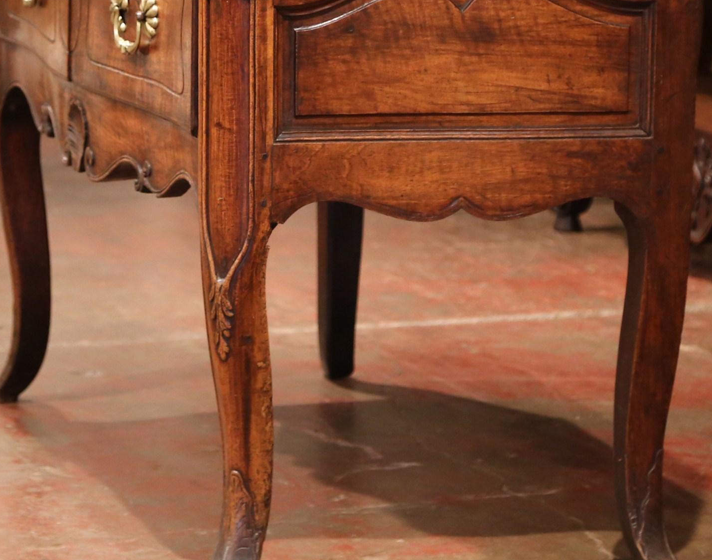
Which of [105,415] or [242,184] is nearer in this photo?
[242,184]

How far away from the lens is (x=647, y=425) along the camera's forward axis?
8.98 feet

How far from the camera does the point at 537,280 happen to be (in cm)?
429

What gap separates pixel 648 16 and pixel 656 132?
0.14 m

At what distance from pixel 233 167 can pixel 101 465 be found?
0.80 metres

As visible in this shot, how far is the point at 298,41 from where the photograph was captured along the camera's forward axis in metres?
2.48

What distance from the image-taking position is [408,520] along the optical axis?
116 inches

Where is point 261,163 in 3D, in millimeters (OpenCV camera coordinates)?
(-110, -135, 2500)

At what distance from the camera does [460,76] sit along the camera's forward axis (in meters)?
2.54

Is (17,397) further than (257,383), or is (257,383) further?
(17,397)

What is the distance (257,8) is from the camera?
8.05 ft

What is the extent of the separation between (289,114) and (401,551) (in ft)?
2.14

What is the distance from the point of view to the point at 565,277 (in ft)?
14.2

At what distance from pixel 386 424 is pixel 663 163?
0.90 meters

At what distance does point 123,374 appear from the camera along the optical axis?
3600mm

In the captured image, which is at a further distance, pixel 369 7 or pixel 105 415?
pixel 105 415

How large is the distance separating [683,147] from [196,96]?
60cm

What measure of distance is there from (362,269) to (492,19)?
185 cm

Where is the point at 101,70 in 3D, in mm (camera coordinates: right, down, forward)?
(-334, -275, 2809)

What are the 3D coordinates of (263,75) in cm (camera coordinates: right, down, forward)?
(-11, -24, 247)

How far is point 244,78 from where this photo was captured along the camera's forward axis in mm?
2470
